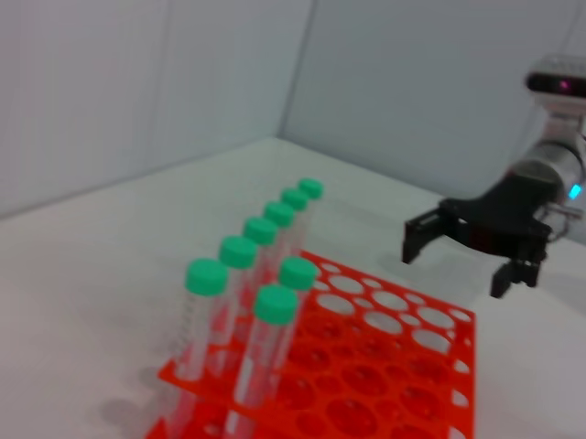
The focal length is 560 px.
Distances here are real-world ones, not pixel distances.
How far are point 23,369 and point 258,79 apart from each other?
60.1cm

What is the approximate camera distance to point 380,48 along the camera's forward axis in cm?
90.8

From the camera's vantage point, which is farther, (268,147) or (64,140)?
(268,147)

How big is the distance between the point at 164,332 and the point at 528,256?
0.906 ft

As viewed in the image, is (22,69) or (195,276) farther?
(22,69)

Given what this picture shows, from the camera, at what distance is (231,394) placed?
0.301 meters

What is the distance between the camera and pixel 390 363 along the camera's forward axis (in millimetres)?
365

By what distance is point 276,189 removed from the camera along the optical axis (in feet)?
2.473

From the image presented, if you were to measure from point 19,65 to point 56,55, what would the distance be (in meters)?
0.038

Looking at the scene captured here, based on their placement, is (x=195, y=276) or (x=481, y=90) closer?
(x=195, y=276)

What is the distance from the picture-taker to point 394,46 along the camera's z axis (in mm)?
899

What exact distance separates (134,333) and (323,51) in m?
0.671

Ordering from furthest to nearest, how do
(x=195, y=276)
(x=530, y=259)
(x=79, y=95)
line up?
(x=79, y=95), (x=530, y=259), (x=195, y=276)

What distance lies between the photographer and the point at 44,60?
471mm

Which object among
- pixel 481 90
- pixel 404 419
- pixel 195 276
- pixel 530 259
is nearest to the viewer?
pixel 195 276

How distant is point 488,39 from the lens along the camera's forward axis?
85.1 centimetres

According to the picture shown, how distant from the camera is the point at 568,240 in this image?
878mm

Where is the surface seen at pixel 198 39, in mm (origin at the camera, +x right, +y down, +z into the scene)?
(-105, -216, 663)

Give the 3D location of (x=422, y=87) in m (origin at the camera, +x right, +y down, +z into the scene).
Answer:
(0.219, -0.217, 0.903)

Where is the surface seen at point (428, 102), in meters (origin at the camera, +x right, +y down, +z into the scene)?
(0.229, -0.193, 0.907)

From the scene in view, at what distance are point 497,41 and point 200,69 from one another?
1.507 ft

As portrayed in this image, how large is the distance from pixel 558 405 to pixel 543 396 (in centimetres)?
1.3

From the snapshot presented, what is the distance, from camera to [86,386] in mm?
351
